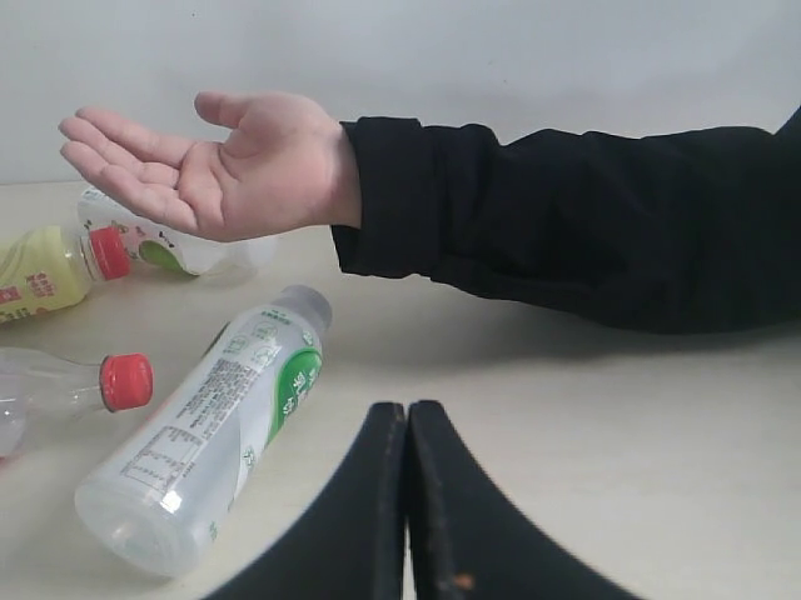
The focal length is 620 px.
(1) If a flashlight at the frosted bottle located at (207,431) were aimed straight at the black sleeve located at (563,219), which way across the photo would its beam point, left or right?
Solution: Right.
(2) If this photo were flipped top to bottom, would the black sleeve located at (563,219) appear to the left or right of the frosted bottle located at (207,431)?
Solution: Right.
